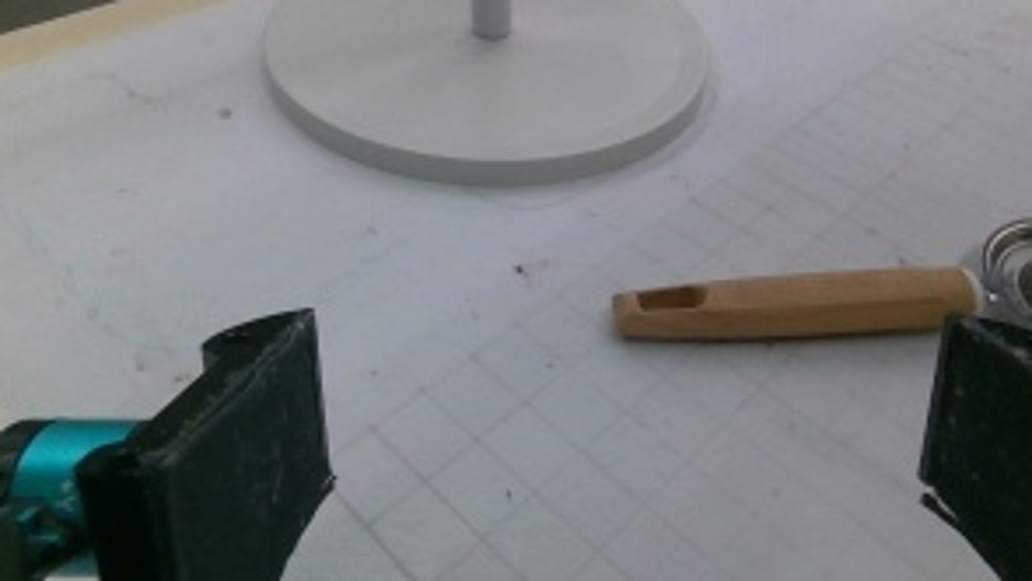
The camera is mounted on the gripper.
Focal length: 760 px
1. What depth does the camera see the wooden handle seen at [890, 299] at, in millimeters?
It's roughly 247 mm from the lens.
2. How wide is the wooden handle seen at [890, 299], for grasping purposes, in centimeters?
Maybe 2 cm.
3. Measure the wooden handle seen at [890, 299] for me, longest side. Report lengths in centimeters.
12 cm or so.
